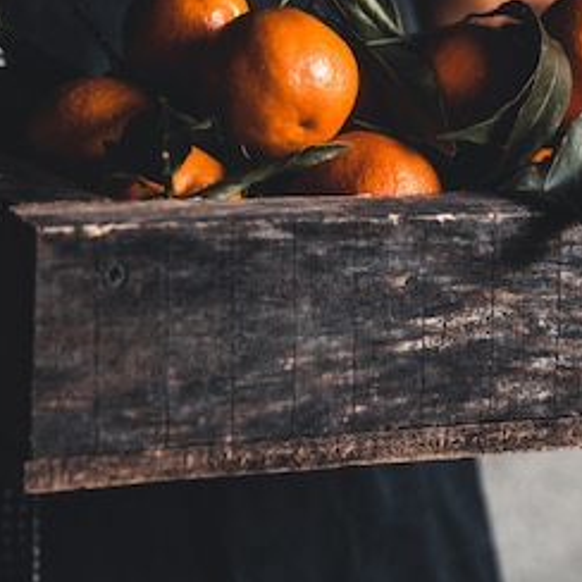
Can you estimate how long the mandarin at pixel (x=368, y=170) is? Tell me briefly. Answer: It measures roughly 2.4 inches.
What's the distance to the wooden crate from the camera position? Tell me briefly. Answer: The wooden crate sits about 42.7 inches away.
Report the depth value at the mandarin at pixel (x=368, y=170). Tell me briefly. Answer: 44.1 inches.
